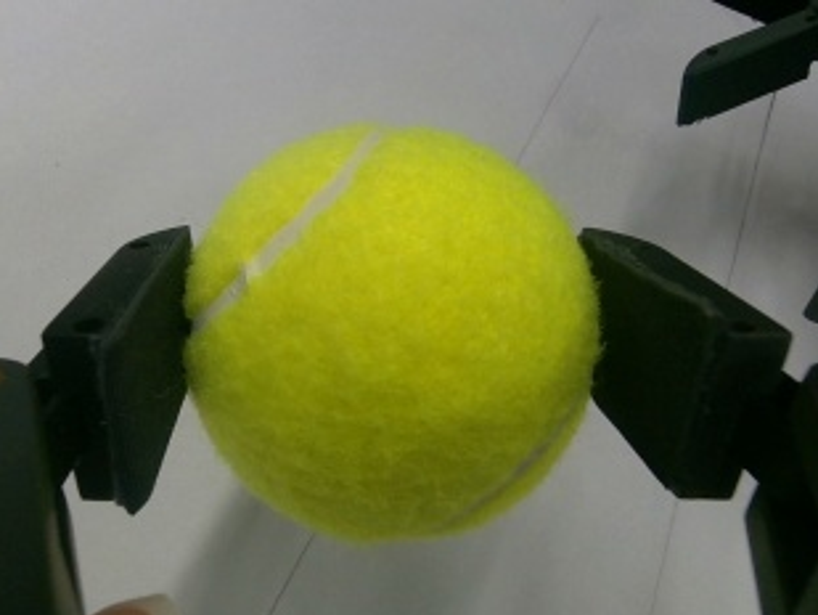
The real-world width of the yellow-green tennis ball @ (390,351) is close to 6.5 cm.
